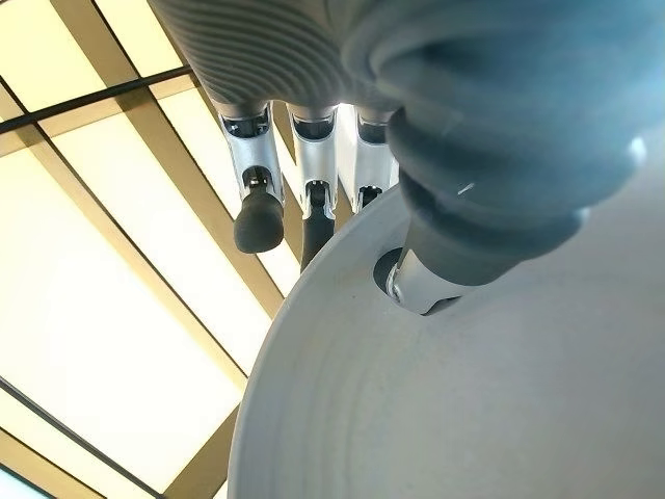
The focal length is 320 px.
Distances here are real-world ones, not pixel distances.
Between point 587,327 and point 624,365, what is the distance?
0.125 feet

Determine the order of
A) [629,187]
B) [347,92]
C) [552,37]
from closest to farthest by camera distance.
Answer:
[552,37] → [347,92] → [629,187]

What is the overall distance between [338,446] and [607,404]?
0.301ft

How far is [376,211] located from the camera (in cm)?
7.3

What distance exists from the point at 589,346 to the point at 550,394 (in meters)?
0.03

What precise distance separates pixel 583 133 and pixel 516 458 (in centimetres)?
11.6

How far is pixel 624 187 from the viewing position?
8.1cm

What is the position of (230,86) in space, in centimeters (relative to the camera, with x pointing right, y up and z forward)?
(-2.2, 3.6, 6.4)

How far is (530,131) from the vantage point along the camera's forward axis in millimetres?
35

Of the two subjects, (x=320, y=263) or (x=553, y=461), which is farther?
(x=553, y=461)

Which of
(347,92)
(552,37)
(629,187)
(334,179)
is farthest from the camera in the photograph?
(334,179)

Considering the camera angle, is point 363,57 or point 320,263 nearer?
point 363,57

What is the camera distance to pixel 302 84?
0.06 m

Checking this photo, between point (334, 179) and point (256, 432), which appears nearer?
point (256, 432)

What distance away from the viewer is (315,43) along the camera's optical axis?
47 millimetres

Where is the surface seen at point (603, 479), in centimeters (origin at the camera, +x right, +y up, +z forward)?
(8.6, -6.8, 10.5)

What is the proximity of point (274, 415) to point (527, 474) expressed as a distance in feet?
0.30

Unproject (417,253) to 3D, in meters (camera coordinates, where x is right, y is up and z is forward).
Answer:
(0.014, 0.003, 0.060)

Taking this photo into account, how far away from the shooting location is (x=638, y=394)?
10.7cm

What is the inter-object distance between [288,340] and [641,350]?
10.7cm

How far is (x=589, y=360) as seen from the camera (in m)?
0.10

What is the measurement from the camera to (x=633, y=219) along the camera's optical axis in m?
0.08

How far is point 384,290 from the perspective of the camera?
84mm
